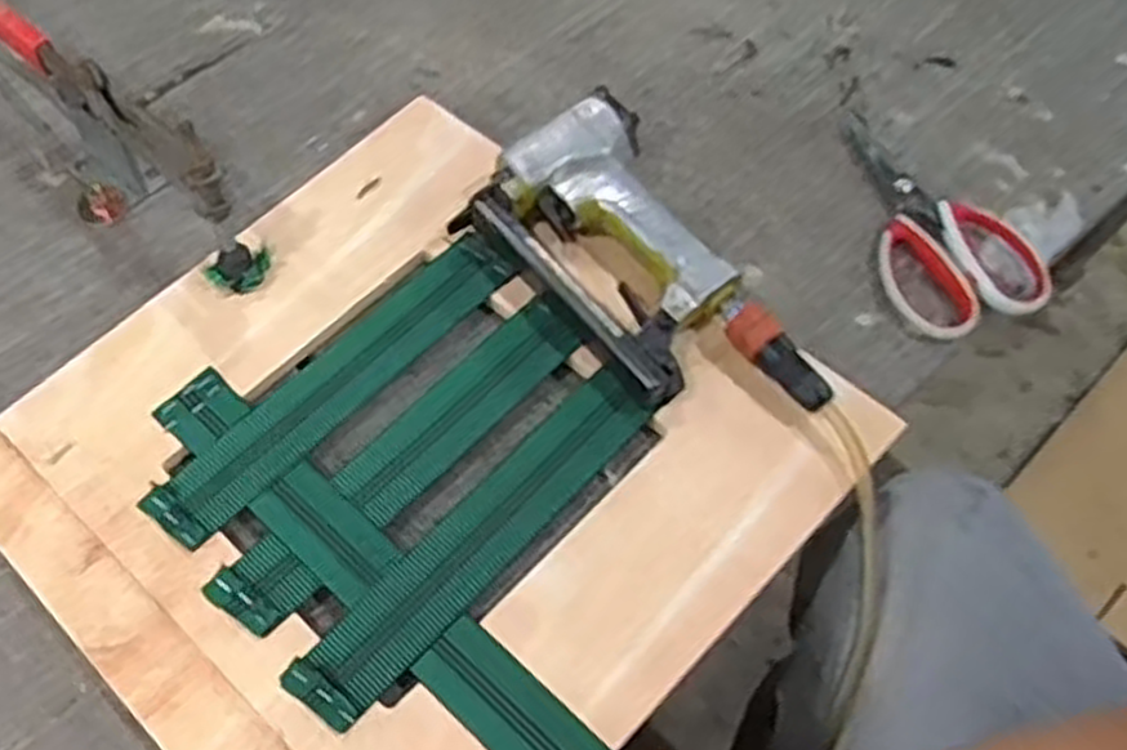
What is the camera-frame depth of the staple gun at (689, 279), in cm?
61.3
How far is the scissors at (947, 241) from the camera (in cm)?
65.8
